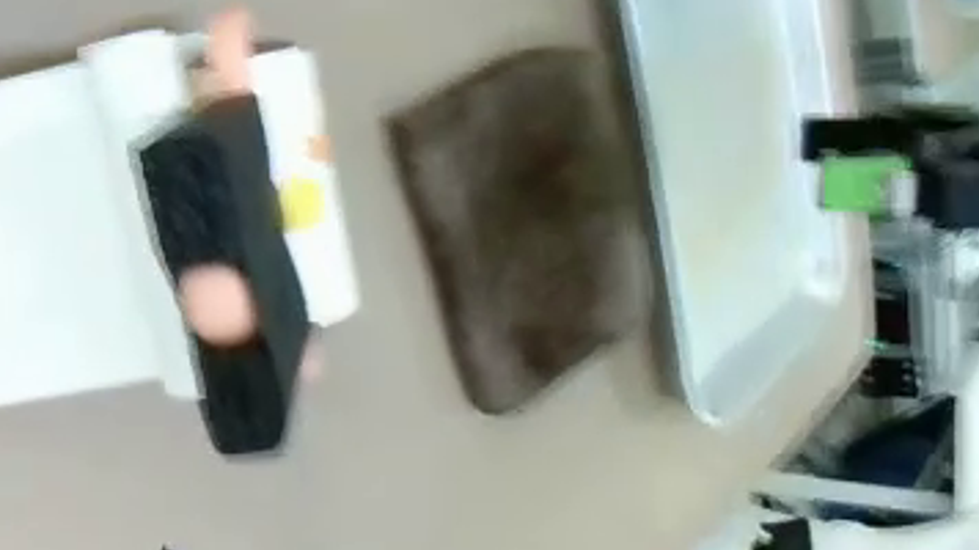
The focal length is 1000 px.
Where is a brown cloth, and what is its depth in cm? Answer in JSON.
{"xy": [515, 166], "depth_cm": 51.4}
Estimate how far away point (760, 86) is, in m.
0.744
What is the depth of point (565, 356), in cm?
53.4
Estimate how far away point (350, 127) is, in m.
0.450
